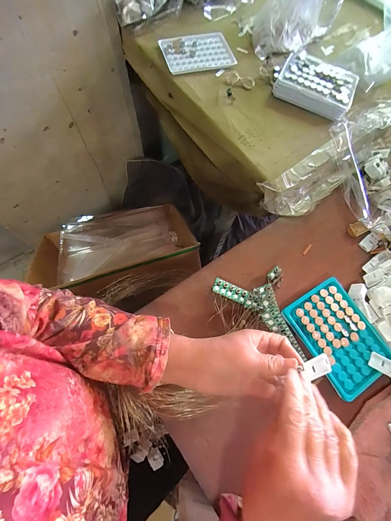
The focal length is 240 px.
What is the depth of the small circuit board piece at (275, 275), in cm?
35.8
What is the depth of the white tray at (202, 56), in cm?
46.4
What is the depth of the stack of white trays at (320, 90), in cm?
42.7
